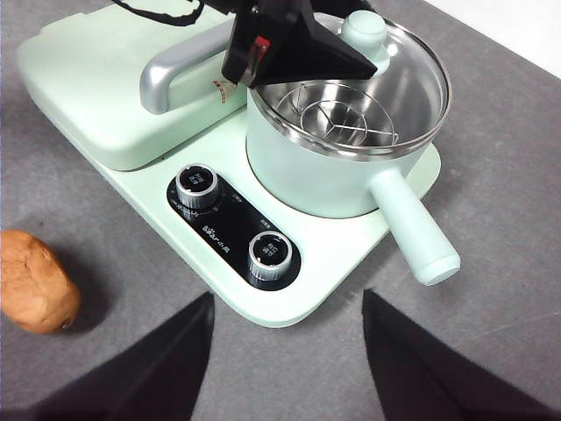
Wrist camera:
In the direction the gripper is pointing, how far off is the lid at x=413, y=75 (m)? approximately 0.232 m
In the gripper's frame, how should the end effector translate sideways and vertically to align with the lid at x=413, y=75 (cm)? 10.1 cm right / 5.7 cm up
